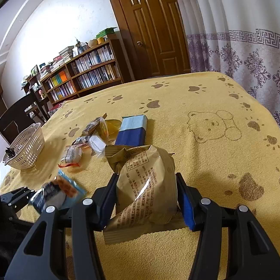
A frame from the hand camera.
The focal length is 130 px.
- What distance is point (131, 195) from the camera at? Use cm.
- It's roughly 9.3 centimetres from the lens.
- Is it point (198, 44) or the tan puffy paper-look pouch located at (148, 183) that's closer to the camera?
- I'd say the tan puffy paper-look pouch located at (148, 183).
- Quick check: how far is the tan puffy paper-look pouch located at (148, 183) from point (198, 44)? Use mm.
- It comes to 1332 millimetres.
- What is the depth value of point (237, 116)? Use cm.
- I'd estimate 22.1 centimetres.
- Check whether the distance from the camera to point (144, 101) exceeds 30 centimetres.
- yep
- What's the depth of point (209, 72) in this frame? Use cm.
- About 42.6 centimetres from the camera.
